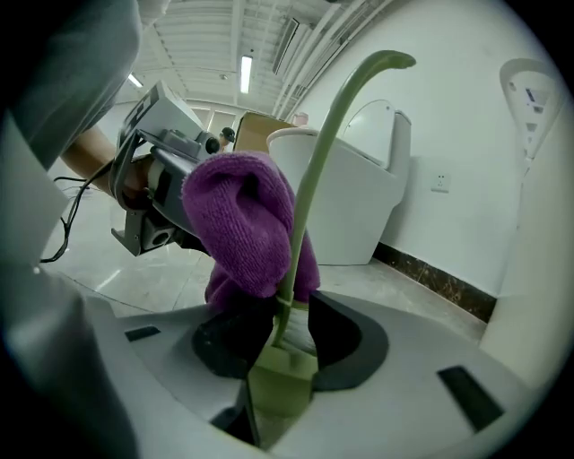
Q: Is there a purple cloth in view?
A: Yes, there is a purple cloth in view.
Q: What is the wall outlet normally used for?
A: Plugging in electrical devices.
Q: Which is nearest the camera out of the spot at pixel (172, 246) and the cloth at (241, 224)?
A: cloth at (241, 224)
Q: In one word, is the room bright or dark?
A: Bright
